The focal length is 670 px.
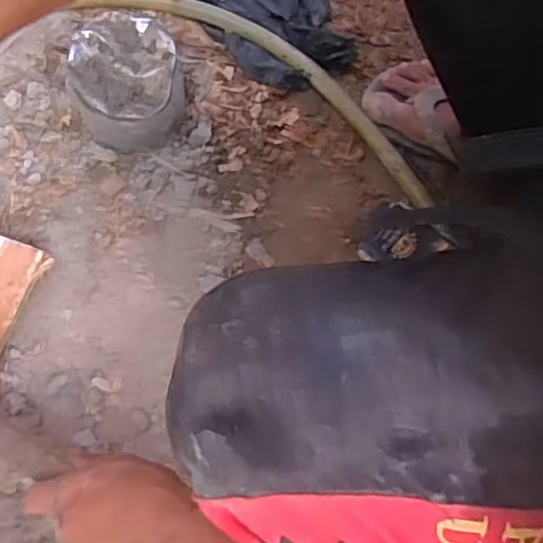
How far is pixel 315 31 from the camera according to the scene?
0.729 m

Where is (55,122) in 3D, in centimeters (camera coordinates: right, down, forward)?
(-23.6, -16.3, 70.1)

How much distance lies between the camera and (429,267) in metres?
0.391

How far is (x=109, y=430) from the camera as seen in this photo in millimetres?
642

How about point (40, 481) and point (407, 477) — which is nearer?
point (407, 477)

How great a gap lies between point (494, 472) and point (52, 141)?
0.543 meters

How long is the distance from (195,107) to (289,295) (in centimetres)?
44.0

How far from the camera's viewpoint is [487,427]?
0.333m

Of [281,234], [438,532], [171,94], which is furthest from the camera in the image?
[281,234]

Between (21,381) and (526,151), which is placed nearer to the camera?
(526,151)

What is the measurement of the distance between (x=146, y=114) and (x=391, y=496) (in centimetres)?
43.0

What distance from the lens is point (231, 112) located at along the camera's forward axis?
71.7 centimetres

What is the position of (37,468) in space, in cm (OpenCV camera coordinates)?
(-19.2, 15.9, 55.0)

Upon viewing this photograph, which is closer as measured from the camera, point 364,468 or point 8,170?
point 364,468

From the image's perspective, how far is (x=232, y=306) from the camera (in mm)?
320

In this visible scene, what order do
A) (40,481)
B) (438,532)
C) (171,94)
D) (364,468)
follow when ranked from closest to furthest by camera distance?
(364,468)
(438,532)
(40,481)
(171,94)

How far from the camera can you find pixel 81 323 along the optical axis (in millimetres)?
668

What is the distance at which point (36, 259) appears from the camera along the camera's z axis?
638mm

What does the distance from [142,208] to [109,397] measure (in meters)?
0.191

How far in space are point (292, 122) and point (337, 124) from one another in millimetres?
50

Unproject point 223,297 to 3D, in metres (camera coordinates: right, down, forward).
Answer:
(-0.024, 0.012, 0.330)

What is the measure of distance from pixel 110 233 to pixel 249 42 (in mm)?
261

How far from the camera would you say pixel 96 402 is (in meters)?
0.646
